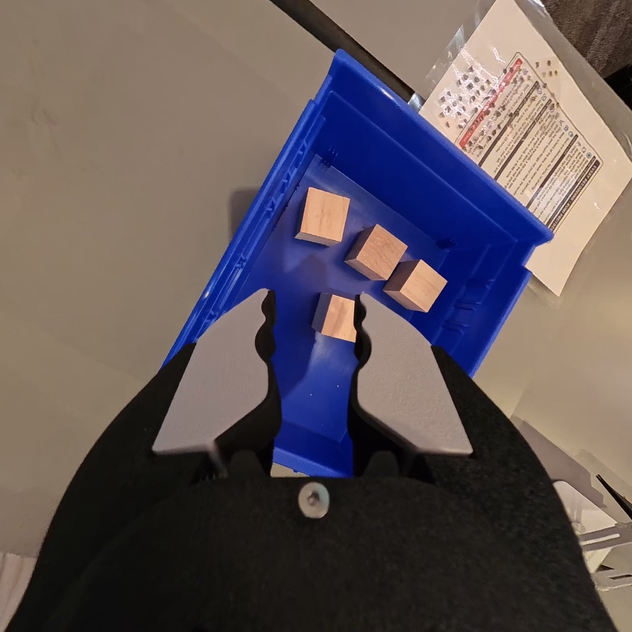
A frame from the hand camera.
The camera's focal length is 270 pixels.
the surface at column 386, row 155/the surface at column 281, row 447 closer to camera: The surface at column 386, row 155.
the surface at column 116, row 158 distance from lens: 0.232 m.
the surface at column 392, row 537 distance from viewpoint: 0.044 m.
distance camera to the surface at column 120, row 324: 0.251 m.
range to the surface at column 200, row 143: 0.244 m.
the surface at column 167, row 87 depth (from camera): 0.233 m.
